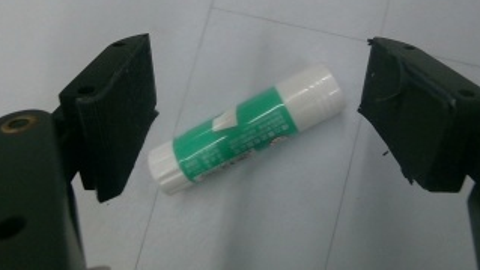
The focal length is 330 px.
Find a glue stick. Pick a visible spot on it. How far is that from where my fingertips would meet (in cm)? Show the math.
Where the fingertips would meet: pixel (252, 74), depth: about 10.8 cm
Glue stick: pixel (303, 100), depth: about 14.8 cm
Forward = object depth - fingertip depth = 14.8 - 10.8 = 4.0 cm
Right of the fingertips: about 2.5 cm
Down from the fingertips: about 1.0 cm
Total distance = sqrt(forward^2 + right^2 + down^2) = sqrt(4.0^2 + 2.5^2 + 1.0^2) = 4.8 cm
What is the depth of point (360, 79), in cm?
16.8
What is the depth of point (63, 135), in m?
0.076
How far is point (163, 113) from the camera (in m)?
0.181
